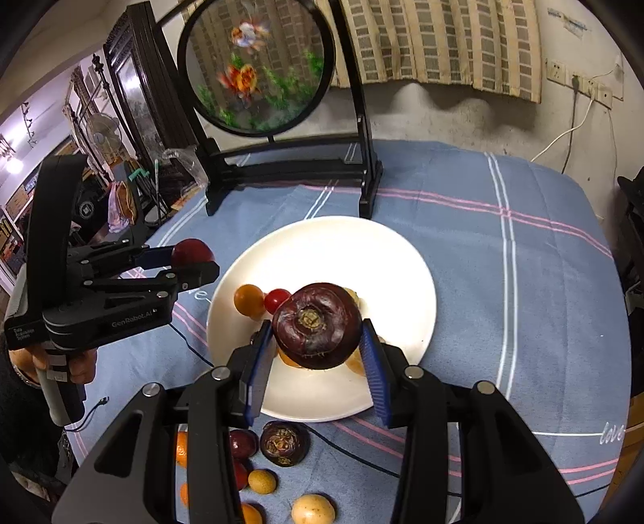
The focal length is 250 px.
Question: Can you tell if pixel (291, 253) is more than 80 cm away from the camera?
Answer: No

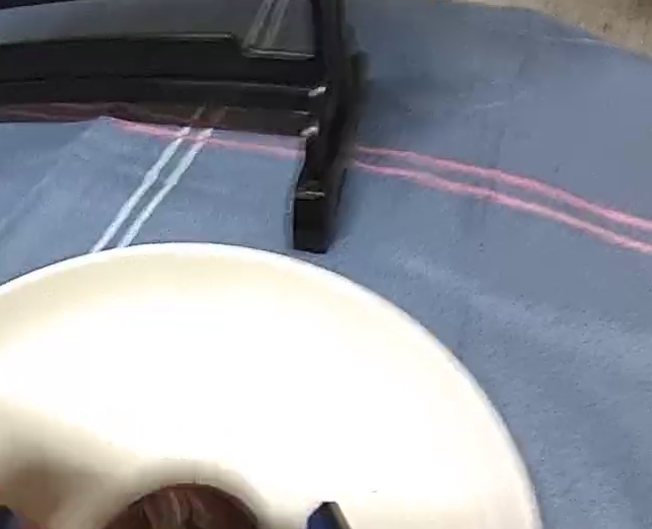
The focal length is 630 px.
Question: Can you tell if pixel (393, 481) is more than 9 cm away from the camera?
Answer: Yes

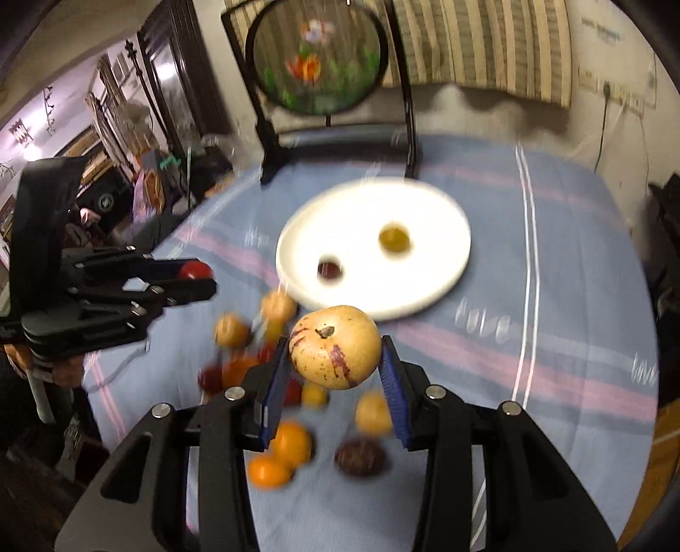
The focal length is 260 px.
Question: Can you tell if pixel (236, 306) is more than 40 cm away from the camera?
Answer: No

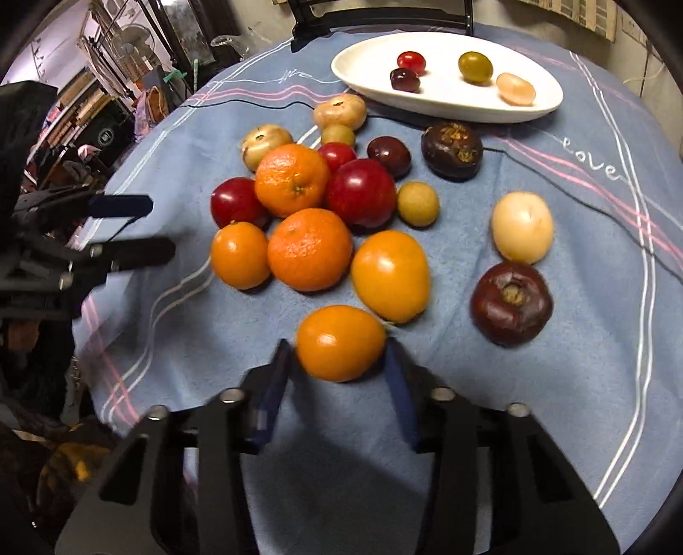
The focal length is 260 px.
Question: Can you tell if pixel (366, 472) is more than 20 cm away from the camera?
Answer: No

